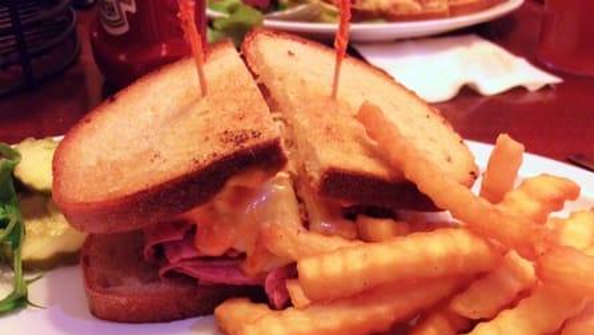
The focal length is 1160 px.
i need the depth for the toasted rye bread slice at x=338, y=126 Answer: 0.428 meters.
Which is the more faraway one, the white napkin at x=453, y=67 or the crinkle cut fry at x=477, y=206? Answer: The white napkin.
